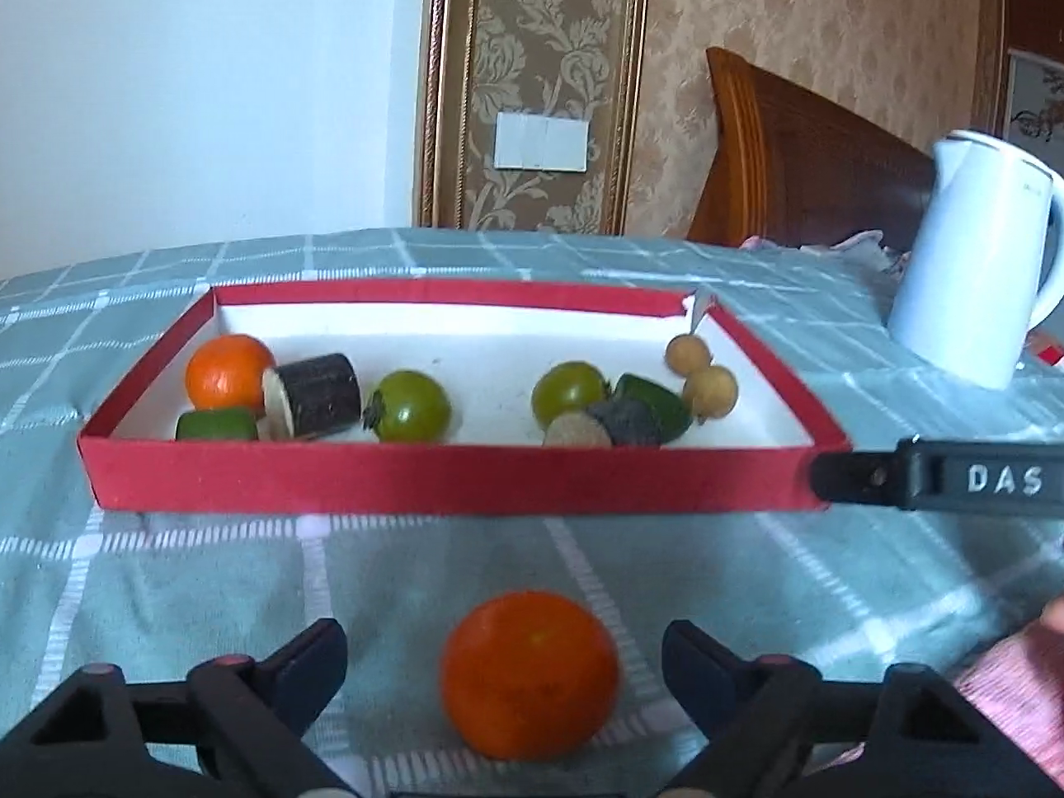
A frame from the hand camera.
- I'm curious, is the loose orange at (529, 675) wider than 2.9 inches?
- No.
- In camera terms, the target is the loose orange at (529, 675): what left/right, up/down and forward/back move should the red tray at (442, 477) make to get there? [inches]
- Right 1.1 inches, down 1.7 inches, back 3.1 inches.
